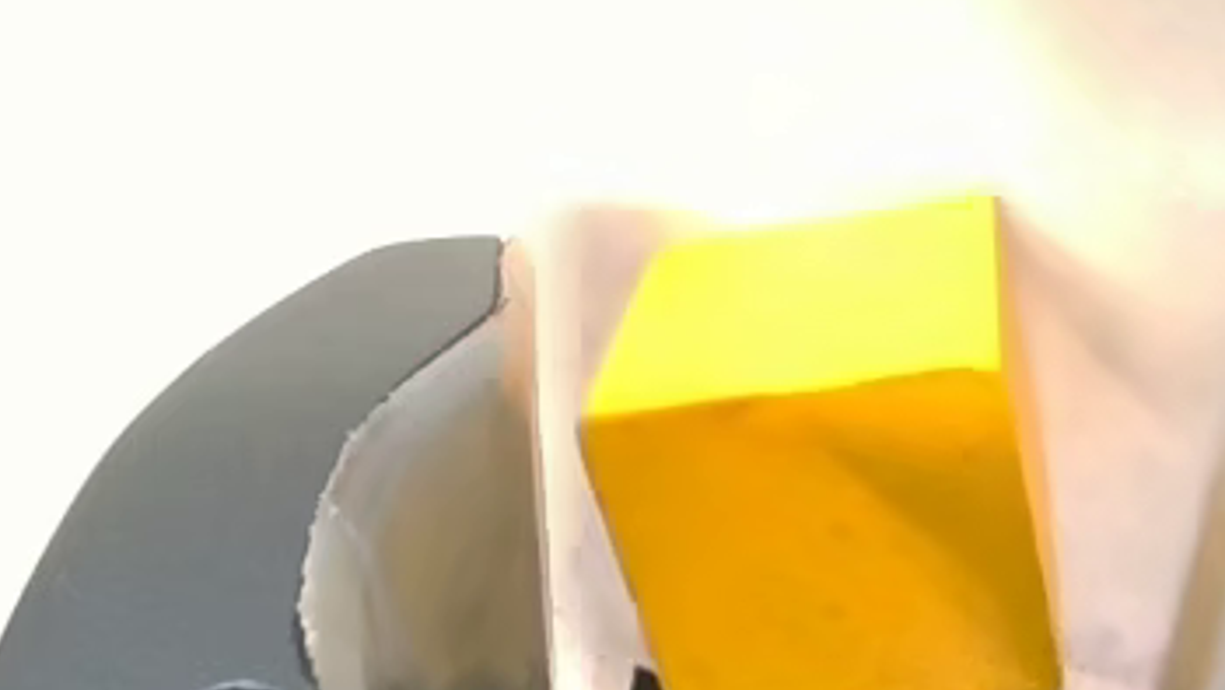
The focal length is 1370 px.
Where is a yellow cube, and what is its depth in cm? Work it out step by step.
Position in the image: (831, 457)
Edges: (600, 506), (1030, 449)
Size in pixels = √((1030 - 600)² + (506 - 449)²) = 434 px
Real size ≈ 3.8 cm
Distance from the camera = focal length × real size / size in pixels = 1370 × 3.8 / 434 = 12.0 cm
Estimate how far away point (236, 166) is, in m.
0.176
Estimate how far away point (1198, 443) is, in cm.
15.9
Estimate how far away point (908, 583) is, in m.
0.124
